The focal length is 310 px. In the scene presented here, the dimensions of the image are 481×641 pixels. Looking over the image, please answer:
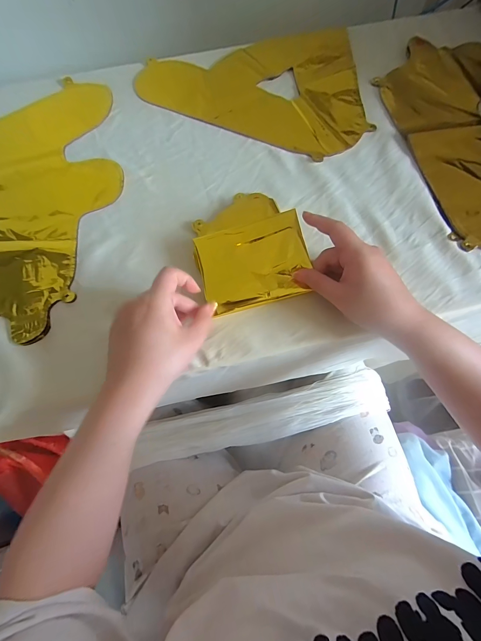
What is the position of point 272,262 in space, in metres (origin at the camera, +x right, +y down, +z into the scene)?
(0.037, -0.068, 0.363)

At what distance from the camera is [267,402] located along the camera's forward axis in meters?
0.540

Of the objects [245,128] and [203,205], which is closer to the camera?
[203,205]

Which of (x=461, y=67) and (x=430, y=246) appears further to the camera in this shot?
(x=461, y=67)

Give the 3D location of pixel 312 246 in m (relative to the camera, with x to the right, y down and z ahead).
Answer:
(0.091, -0.093, 0.394)

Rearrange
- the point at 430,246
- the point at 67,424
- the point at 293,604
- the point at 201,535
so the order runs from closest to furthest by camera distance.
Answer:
the point at 293,604 → the point at 67,424 → the point at 430,246 → the point at 201,535

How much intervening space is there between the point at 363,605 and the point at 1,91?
0.872 m

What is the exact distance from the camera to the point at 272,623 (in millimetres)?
258

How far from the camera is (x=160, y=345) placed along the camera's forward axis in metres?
0.287

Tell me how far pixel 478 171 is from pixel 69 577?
66.0 centimetres

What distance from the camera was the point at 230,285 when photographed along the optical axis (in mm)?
363

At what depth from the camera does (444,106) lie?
47.8 centimetres

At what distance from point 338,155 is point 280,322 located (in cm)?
27.4

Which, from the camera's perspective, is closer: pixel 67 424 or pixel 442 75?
pixel 67 424

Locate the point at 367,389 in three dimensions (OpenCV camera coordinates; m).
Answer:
(0.223, 0.122, 0.547)

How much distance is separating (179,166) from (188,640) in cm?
53.5

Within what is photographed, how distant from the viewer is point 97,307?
1.237 feet

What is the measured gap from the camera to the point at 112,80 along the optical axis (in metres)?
0.524

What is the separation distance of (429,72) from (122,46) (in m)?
0.628

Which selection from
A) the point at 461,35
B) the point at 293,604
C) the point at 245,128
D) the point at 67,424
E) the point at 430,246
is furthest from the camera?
the point at 461,35

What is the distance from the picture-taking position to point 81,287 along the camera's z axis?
0.382 meters

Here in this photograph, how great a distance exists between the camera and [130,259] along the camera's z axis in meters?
0.394

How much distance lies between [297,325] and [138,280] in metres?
0.199
